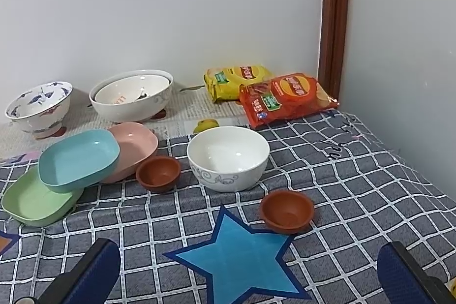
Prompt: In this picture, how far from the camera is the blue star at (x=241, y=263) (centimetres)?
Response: 35.0 centimetres

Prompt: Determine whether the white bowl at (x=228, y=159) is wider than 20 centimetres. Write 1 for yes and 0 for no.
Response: 0

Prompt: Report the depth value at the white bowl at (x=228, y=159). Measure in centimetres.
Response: 49.1 centimetres

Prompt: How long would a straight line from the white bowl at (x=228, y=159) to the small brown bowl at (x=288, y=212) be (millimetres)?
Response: 139 millimetres

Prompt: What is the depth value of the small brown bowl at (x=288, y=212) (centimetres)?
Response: 41.2 centimetres

